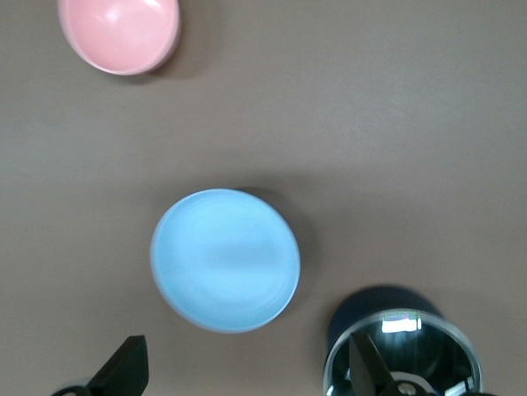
- Which way should I slide the crop box to centre the pink plate seen at [125, 37], right or left?
Options: left | right
- left
- Suppose I mirror this picture across its horizontal axis. Would the pink plate seen at [125, 37] then appear on the left or right?
Options: left | right
- left
